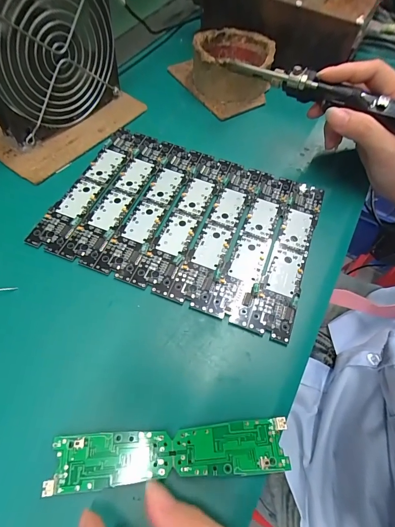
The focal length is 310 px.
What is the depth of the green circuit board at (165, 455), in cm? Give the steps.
Edge pixels: (43, 481), (287, 456)
Real size ≈ 13.5 cm
Size in the image = sqrt((287 - 43)^2 + (481 - 456)^2) = 245 px
Distance from the camera = focal length * real size / size in the image = 310 * 13.5 / 245 = 17.1 cm
